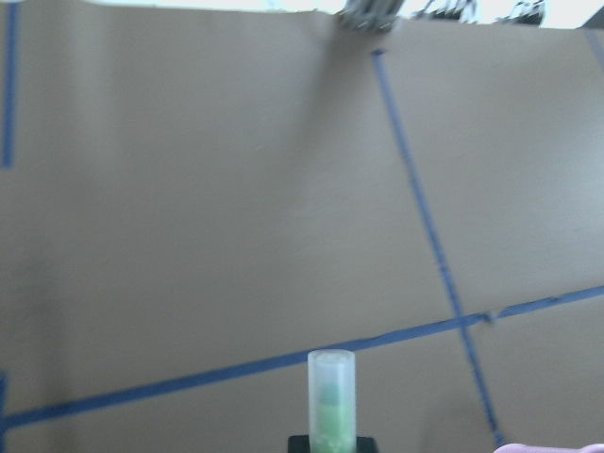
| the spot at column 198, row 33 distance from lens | 50.3 centimetres |
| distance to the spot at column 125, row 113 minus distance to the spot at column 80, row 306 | 7.9 centimetres |
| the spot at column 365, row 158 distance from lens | 49.6 centimetres |
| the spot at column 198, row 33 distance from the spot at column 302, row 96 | 13.9 centimetres |
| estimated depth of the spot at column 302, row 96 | 50.7 centimetres |
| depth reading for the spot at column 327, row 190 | 46.6 centimetres |
